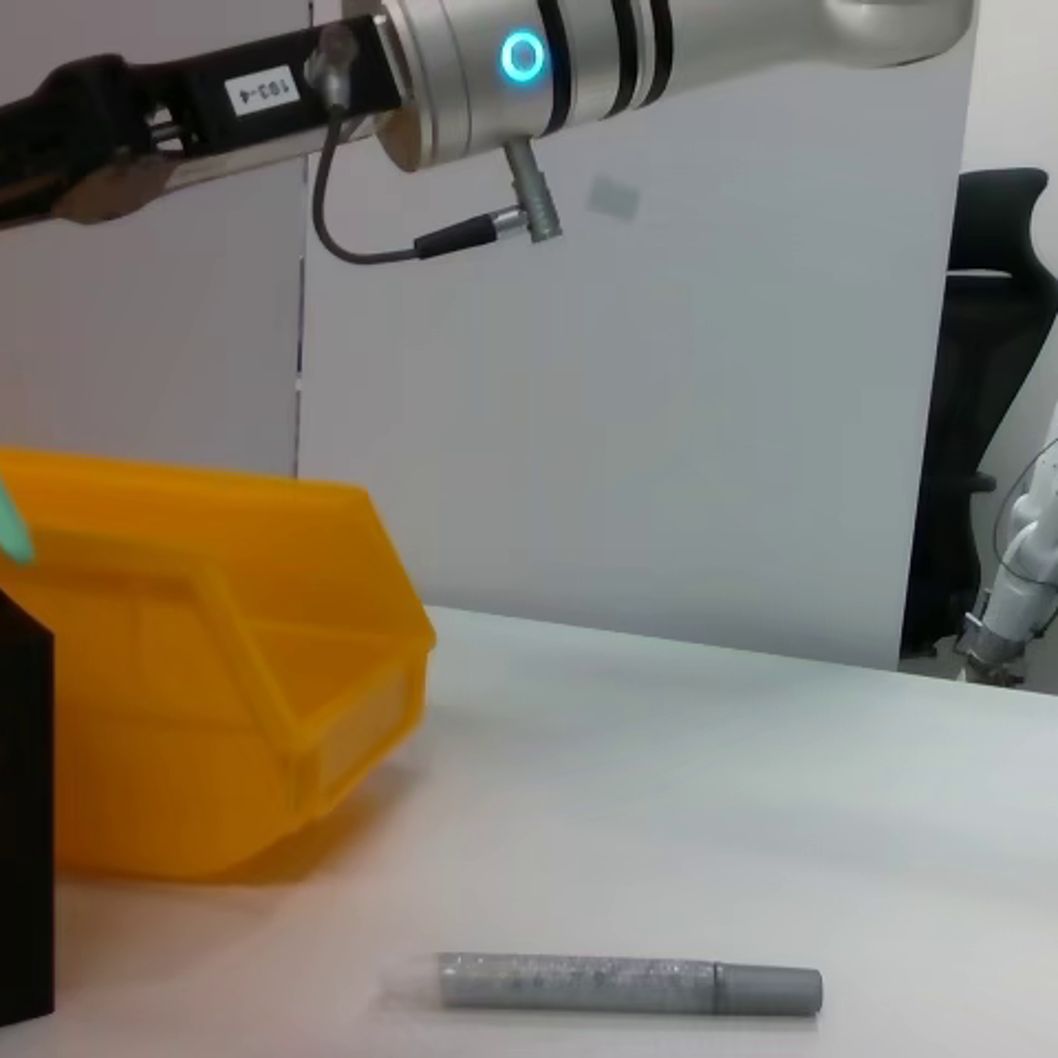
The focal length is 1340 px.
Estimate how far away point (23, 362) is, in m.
0.75
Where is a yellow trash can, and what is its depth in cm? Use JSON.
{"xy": [212, 664], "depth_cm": 43.1}
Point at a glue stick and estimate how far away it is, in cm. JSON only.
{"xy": [631, 984], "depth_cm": 39.5}
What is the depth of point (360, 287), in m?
0.85
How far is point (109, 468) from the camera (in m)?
0.56
